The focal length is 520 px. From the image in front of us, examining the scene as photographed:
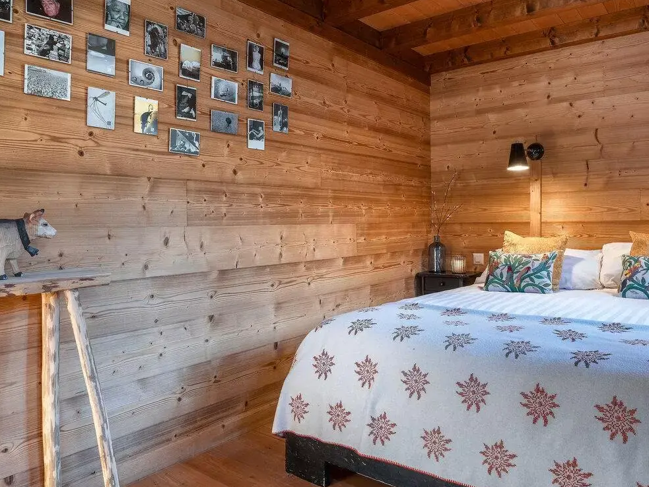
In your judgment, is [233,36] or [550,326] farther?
[233,36]

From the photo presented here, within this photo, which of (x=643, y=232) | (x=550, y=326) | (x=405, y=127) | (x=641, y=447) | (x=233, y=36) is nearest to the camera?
(x=641, y=447)

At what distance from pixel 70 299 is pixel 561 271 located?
2.85 meters

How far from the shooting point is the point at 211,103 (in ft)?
9.01

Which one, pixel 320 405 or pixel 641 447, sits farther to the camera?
pixel 320 405

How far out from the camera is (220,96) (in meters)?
2.78

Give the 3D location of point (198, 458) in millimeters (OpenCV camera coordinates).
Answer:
(-608, 1049, 2678)

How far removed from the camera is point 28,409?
2.14 metres

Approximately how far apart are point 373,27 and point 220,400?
2.81 meters

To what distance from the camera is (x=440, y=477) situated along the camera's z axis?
6.19ft

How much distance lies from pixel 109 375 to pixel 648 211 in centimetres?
354

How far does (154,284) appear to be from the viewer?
100 inches

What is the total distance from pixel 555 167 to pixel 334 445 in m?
2.89

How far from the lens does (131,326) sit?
8.06 feet

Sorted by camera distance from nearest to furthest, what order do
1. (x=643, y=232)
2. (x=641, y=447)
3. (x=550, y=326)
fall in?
(x=641, y=447)
(x=550, y=326)
(x=643, y=232)

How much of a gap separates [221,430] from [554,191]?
9.69 feet

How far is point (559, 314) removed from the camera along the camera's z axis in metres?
2.44

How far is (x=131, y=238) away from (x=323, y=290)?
4.62ft

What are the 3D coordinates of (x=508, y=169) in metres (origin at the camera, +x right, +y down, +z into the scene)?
(1.44, -0.58, 3.94)

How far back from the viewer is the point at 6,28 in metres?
2.03

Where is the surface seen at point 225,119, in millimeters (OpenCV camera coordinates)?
(-523, -668, 2809)

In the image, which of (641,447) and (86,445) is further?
(86,445)

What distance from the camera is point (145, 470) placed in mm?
2515
